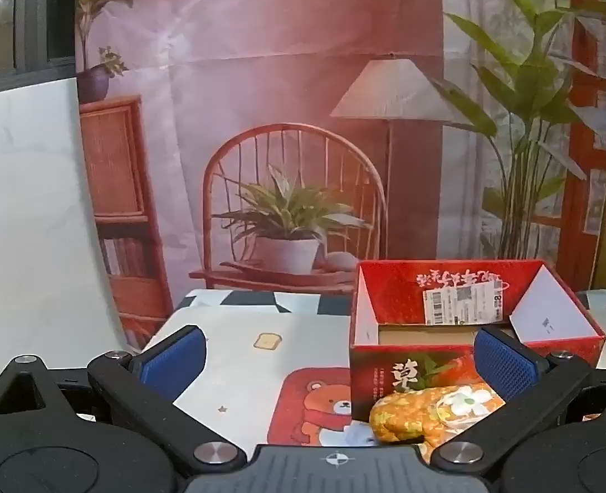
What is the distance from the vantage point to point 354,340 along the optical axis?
17.28 inches

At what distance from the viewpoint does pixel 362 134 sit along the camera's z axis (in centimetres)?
78.6

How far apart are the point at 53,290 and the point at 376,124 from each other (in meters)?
0.958

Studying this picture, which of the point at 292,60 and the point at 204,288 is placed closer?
the point at 292,60

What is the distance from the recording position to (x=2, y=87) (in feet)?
2.651

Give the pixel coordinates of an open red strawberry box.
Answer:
(469, 328)

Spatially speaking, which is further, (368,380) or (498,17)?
(498,17)

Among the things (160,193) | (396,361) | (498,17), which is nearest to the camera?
(396,361)

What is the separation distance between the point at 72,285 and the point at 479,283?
1.049 meters

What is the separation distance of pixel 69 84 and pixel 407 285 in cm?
99.1

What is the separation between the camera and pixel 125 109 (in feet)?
2.723

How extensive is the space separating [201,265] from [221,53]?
480mm

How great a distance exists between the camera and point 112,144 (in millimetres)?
868

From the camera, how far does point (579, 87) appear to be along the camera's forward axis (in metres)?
0.652

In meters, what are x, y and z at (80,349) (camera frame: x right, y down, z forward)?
(-0.676, 0.314, 1.099)

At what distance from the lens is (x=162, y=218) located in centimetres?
92.5

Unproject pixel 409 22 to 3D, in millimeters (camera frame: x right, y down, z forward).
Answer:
(193, -422, 681)

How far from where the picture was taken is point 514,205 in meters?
0.776
